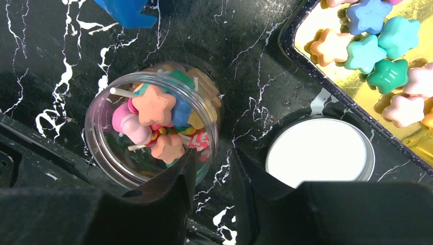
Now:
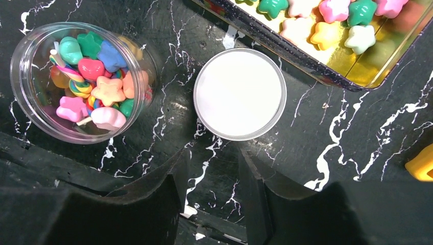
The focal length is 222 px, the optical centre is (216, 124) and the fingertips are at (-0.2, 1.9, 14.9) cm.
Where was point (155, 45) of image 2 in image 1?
[234, 97]
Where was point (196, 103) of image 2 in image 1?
[267, 162]
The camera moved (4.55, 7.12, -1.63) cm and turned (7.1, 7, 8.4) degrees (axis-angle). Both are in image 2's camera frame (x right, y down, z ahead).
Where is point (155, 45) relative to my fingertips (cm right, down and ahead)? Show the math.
In image 1: (234, 97)
Lens distortion: small
Without the rotation = (234, 97) rotated by (-7.1, -7, -8.4) degrees = (205, 124)
Shift in y = 124 - 45 = 79 px
Pixels from centre = 124 - 124 = 0 px
Depth = (focal length × move down - pixels from centre × move ahead) / shift = (222 × 7.12 - 0 × (-1.63)) / 79 = (1580.64 - 0) / 79 = 1580.64 / 79 = 20.0 cm
Right of the camera = (x - centre x) × depth / focal length = (155 - 216) × 20.0 / 222 = -5.5 cm
Down from the camera = (y - centre y) × depth / focal length = (45 - 124) × 20.0 / 222 = -7.1 cm
Offset = (right, down, depth) - fingertips = (-5.5, -7.1, 20.0) - (-0.2, 1.9, 14.9) = (-5.3, -9.0, 5.1) cm
Between the fingers? no
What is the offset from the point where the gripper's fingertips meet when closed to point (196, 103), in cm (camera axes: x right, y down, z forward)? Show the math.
In image 1: (267, 162)
Lens distortion: small
Without the rotation = (267, 162) rotated by (-7.1, -7, -8.4) degrees = (247, 184)
Shift in y = 184 - 103 = 81 px
Pixels from centre = 184 - 124 = 60 px
Depth = (focal length × move down - pixels from centre × move ahead) / shift = (222 × 7.12 - 60 × (-1.63)) / 81 = (1580.64 - (-97.8)) / 81 = 1678.44 / 81 = 20.7 cm
Right of the camera = (x - centre x) × depth / focal length = (196 - 216) × 20.7 / 222 = -1.9 cm
Down from the camera = (y - centre y) × depth / focal length = (103 - 124) × 20.7 / 222 = -2.0 cm
Offset = (right, down, depth) - fingertips = (-1.9, -2.0, 20.7) - (-0.2, 1.9, 14.9) = (-1.7, -3.9, 5.8) cm
Between the fingers? no
